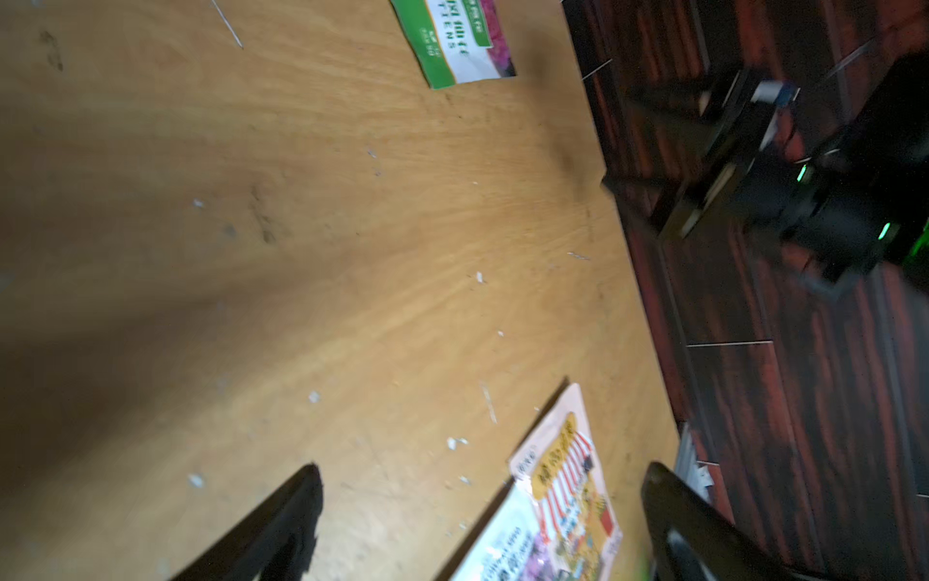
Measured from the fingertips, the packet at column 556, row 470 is 220 mm away.
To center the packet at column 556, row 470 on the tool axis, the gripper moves 70 mm to the right and 167 mm down.
